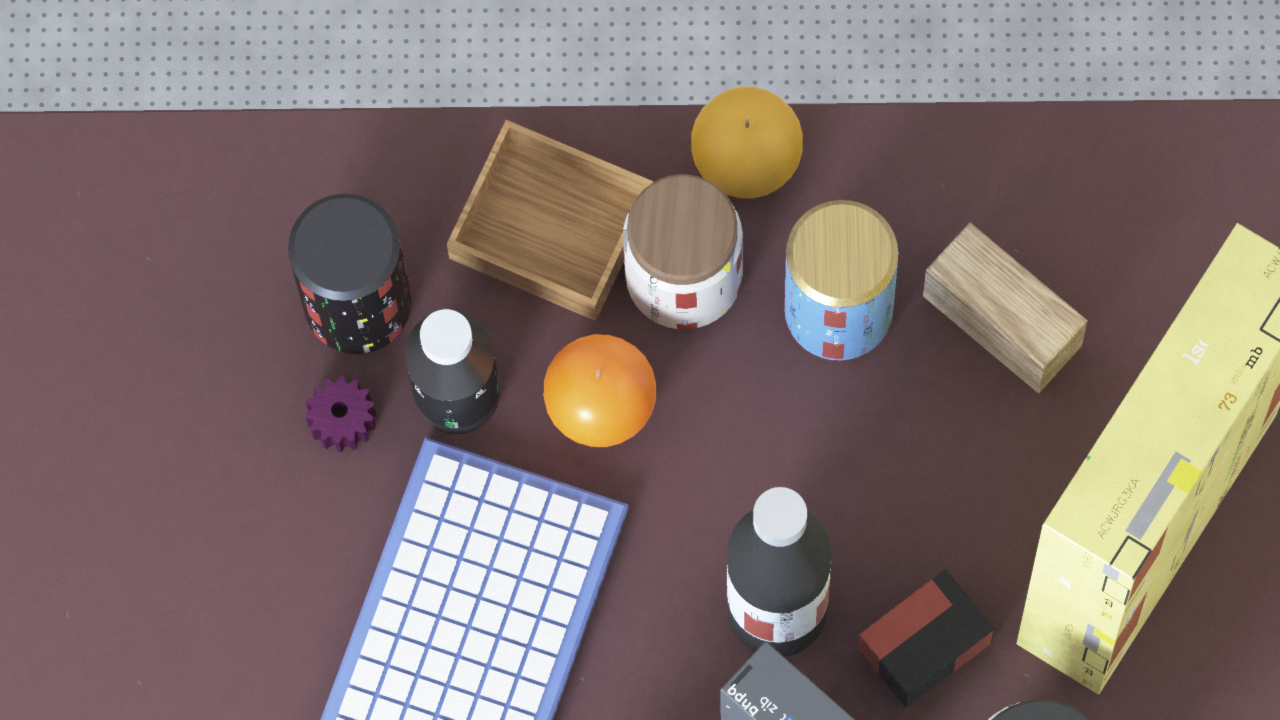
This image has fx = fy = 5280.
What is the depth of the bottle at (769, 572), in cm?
300.2
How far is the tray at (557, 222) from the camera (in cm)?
329.2
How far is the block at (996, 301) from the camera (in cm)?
318.1
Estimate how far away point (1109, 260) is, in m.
3.23
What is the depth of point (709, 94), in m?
4.23
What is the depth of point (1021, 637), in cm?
314.0
